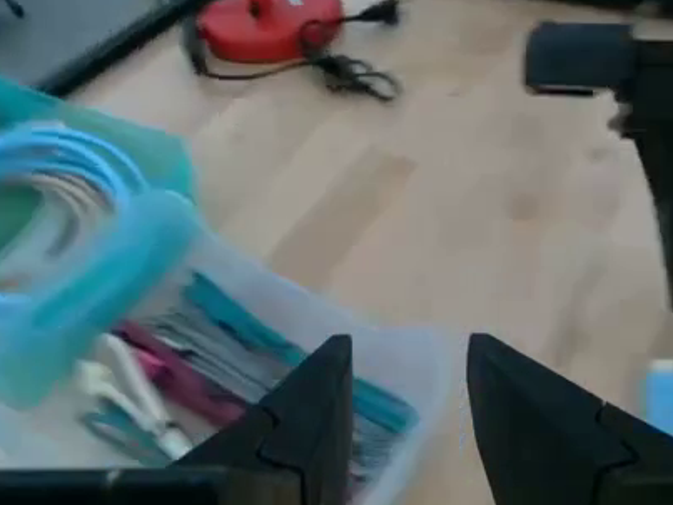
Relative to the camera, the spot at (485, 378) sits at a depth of 9 cm.
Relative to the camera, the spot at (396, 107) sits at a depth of 46 cm.
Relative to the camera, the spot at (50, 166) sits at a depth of 37 cm.
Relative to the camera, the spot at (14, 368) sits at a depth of 29 cm.
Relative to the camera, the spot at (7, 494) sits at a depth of 4 cm.
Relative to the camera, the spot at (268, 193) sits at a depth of 41 cm.
